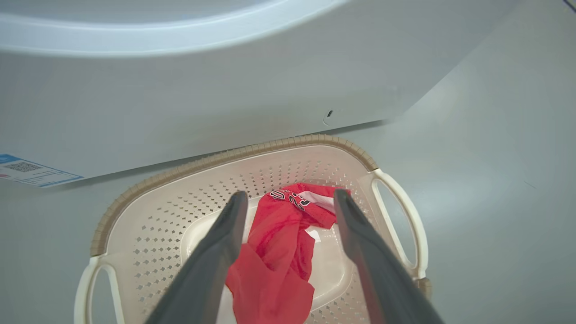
Prompt: Range to the surface at x=220, y=168 (mm)?
Response: 232mm.

